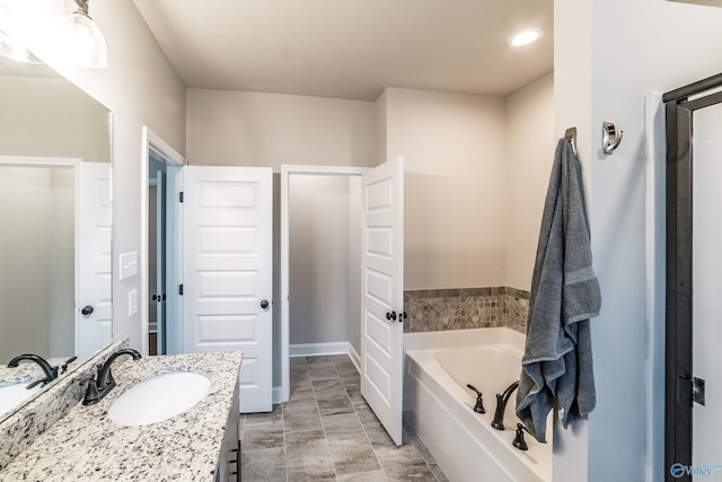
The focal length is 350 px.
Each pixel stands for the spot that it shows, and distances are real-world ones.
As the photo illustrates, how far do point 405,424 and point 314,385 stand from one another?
1063mm

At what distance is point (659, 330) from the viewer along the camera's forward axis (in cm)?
120

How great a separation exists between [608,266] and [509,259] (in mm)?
1903

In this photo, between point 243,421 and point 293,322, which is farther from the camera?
point 293,322

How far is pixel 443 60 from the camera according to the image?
243cm

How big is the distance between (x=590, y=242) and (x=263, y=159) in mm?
2564

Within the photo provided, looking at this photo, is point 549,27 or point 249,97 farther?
point 249,97

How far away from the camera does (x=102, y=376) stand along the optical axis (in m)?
1.24

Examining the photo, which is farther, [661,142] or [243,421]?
[243,421]

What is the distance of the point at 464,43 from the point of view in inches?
86.8

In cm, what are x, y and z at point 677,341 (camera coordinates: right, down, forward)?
(104, 33, 114)

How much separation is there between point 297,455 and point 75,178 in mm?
2058

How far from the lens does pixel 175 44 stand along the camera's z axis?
223 cm

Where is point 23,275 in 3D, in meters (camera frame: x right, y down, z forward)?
(-1.00, 0.10, 1.04)

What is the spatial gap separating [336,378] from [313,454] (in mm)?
1270

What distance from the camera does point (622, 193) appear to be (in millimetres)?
1173

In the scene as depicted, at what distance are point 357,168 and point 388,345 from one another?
60.9 inches

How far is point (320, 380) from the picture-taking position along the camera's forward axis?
11.6 ft

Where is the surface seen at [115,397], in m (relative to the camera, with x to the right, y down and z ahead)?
(-0.87, 0.56, 1.24)

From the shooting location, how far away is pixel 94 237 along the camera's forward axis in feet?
4.62

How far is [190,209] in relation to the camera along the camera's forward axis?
2.78 meters

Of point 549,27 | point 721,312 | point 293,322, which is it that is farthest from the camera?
point 293,322

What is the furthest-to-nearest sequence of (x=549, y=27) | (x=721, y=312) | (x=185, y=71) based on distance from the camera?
(x=185, y=71) > (x=549, y=27) > (x=721, y=312)
